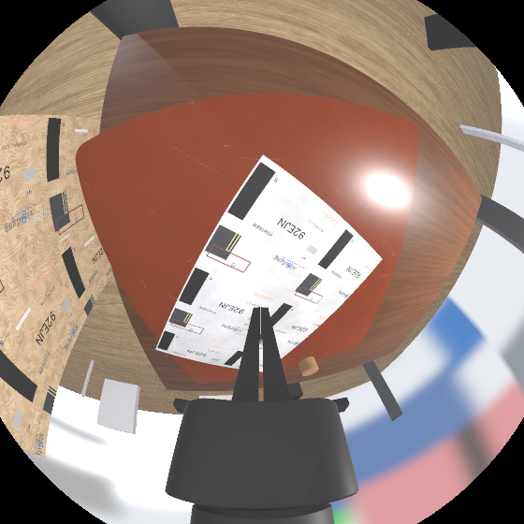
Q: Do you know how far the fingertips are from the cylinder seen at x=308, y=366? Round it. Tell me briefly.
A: Distance is 23cm.
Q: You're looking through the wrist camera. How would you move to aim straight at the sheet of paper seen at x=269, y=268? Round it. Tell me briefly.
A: That's 1cm to the right and 3cm up.
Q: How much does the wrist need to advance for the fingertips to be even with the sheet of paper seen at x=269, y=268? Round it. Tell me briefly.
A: The sheet of paper seen at x=269, y=268: 3cm.
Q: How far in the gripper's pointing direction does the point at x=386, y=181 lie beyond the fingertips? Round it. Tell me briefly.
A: About 4cm.
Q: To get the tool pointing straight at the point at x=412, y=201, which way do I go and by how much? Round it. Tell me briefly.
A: Jog 20cm to the right and 11cm up.
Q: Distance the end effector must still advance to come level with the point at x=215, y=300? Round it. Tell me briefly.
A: Roughly 3cm ahead of the tips.
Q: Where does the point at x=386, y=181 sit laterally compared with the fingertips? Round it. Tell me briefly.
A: Probably 14cm to the right.
